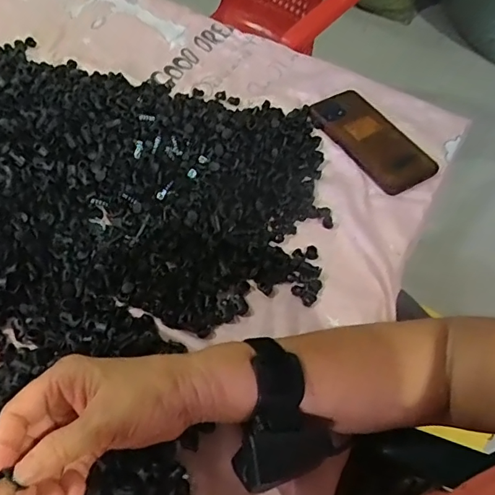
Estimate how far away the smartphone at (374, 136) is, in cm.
59.1
